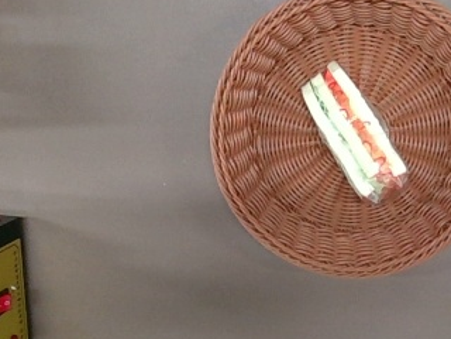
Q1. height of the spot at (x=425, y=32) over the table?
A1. 0.036 m.

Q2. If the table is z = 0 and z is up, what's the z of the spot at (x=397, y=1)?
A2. 0.062 m.

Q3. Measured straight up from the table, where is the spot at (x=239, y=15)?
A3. 0.000 m.

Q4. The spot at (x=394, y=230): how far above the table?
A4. 0.019 m.

